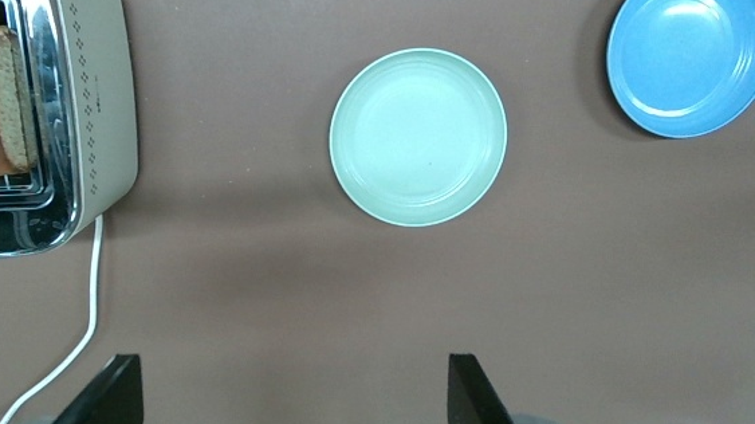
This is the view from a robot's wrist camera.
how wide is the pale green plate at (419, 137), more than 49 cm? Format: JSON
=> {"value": false}
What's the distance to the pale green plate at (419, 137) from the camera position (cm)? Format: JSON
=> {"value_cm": 59.1}
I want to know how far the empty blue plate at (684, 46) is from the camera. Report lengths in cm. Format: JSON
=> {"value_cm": 59.1}
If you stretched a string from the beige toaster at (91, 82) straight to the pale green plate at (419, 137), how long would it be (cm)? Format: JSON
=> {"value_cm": 34.1}
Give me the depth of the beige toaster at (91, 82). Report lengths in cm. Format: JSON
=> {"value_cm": 43.3}
